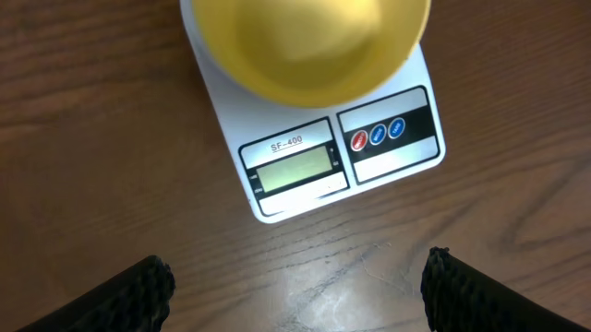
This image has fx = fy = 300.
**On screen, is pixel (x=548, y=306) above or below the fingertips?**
In the camera image, pixel (x=548, y=306) is below the fingertips.

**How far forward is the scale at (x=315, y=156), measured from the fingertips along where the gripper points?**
It's 12.7 centimeters.

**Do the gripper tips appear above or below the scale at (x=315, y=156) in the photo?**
The gripper tips appear below the scale at (x=315, y=156) in the photo.

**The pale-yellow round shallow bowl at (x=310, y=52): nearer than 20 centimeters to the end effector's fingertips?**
yes

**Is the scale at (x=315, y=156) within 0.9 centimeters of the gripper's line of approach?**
no

